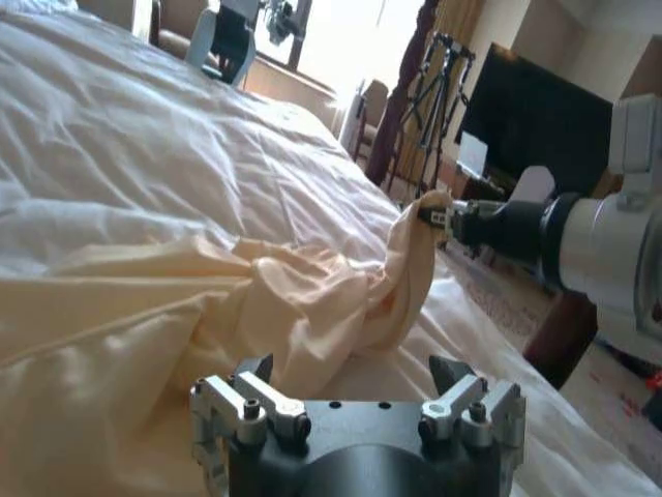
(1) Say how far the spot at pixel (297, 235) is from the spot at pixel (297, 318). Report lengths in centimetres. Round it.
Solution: Approximately 29 cm.
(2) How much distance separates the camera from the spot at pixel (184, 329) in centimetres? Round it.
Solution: About 26 cm from the camera.
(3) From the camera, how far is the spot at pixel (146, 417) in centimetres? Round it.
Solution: Estimated at 24 cm.
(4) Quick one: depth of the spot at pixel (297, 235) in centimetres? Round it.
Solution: It's about 59 cm away.
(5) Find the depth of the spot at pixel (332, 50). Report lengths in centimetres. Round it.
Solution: Close to 459 cm.
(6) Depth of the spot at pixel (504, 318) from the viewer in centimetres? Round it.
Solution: Estimated at 264 cm.
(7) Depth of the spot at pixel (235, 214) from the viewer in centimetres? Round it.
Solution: It's roughly 57 cm from the lens.
